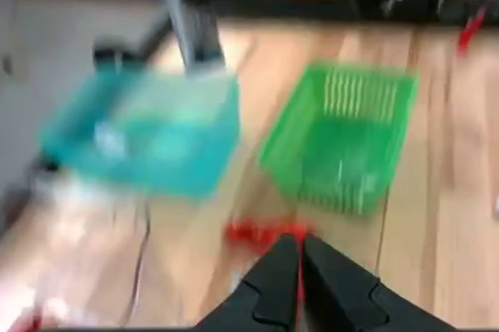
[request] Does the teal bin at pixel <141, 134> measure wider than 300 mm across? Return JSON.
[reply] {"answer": false}
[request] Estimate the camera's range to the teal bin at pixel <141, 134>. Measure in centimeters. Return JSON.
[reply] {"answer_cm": 44.7}
